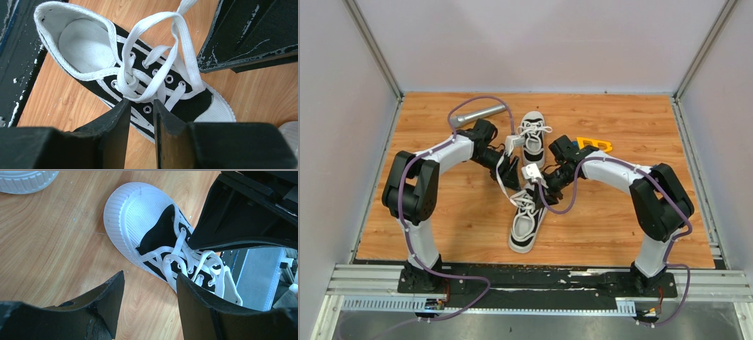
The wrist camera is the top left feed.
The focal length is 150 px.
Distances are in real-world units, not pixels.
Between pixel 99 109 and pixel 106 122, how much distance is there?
0.436 ft

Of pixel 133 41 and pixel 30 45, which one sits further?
pixel 30 45

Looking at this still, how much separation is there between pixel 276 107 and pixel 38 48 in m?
0.348

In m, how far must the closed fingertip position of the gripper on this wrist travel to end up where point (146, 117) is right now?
0.022

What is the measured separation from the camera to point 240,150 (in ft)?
0.100

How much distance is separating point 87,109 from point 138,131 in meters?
0.088

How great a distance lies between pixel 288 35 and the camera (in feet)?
0.244

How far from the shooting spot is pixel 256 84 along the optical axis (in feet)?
0.652

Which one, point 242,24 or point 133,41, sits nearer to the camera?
point 242,24

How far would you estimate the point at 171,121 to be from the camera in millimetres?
87

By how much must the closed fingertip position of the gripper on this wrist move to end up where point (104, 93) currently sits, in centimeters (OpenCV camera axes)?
(-3.6, -0.8, -0.3)

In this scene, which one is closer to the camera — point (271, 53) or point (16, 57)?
point (271, 53)

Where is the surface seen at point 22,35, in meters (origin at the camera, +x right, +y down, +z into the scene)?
(-0.195, -0.074, 0.231)

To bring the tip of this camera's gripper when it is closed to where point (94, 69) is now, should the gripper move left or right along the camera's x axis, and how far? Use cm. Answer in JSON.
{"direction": "left", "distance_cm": 5.8}

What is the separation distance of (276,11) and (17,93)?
306 millimetres

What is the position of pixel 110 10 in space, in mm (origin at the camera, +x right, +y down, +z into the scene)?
(-55, -108, 224)

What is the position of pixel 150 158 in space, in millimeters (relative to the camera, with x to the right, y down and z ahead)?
(4, 101, 202)

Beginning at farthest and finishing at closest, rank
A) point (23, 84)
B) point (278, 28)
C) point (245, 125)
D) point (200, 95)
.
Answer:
point (23, 84)
point (200, 95)
point (278, 28)
point (245, 125)

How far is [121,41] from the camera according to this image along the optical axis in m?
0.132

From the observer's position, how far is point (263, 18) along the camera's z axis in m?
0.082

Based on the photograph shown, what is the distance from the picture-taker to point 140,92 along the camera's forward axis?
141 mm

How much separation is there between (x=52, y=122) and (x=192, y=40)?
232 mm

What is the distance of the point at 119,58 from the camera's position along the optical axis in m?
0.134

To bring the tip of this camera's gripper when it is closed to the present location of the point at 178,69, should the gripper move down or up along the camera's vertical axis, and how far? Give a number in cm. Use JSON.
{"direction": "up", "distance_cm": 3.2}

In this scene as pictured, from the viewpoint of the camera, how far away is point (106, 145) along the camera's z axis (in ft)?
0.208

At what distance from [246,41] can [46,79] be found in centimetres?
24.9

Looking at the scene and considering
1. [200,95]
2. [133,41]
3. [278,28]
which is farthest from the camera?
[200,95]
